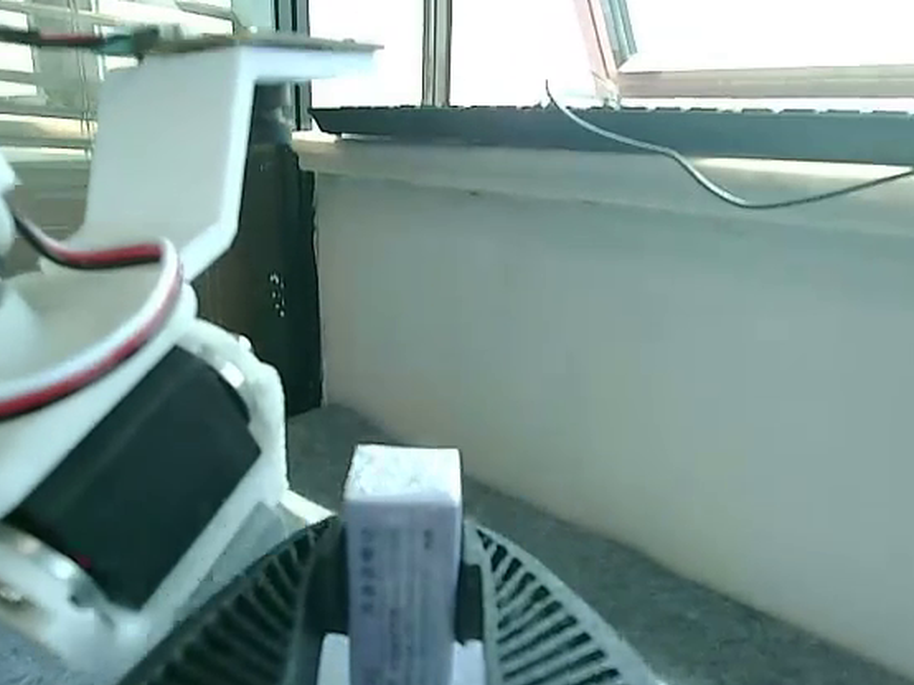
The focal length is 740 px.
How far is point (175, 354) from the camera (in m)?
0.103
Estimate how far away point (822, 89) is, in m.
0.782
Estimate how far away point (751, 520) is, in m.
0.470
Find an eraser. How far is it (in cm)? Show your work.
Location: (403, 636)
Endpoints: (348, 618), (454, 618)
Apparent span = 454 − 348 = 106 px
Actual span ≈ 1.7 cm
Depth = focal length × actual span / apparent span = 740 × 1.7 / 106 = 11.9 cm
